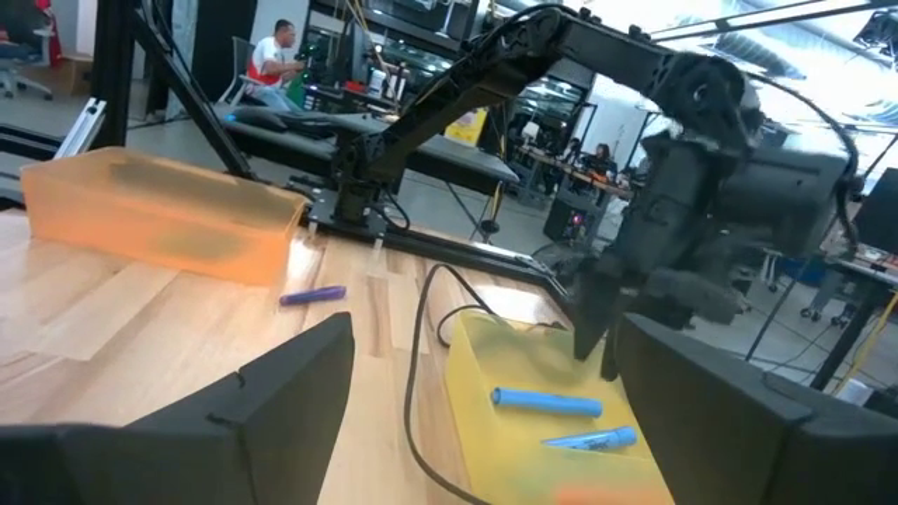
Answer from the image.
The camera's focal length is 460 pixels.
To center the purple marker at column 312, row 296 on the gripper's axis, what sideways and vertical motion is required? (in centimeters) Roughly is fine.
Move 16 cm to the left and 17 cm down.
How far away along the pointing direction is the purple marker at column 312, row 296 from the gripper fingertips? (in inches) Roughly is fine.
14 in.
